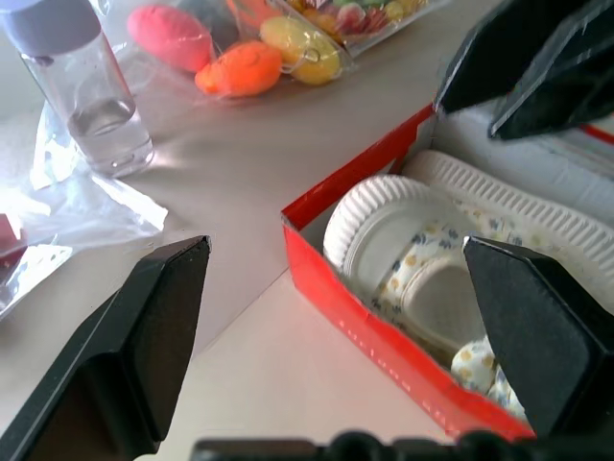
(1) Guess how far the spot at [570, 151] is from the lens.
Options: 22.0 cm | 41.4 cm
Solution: 22.0 cm
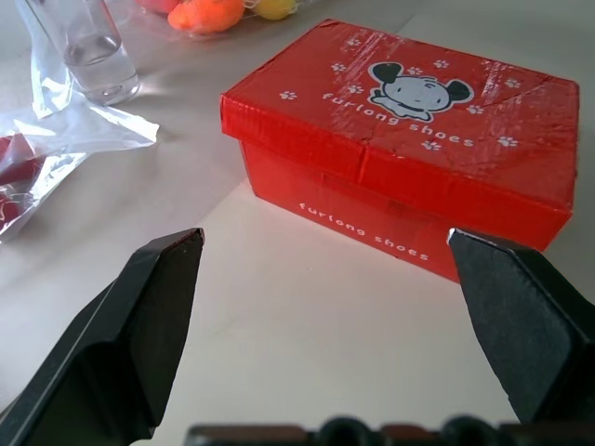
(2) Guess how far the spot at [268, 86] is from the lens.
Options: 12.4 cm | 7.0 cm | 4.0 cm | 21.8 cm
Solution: 21.8 cm
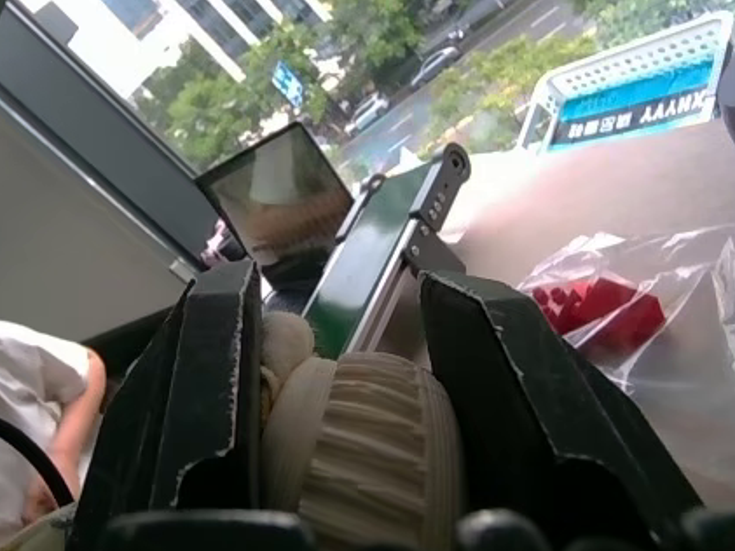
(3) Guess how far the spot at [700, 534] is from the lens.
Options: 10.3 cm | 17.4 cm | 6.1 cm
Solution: 6.1 cm
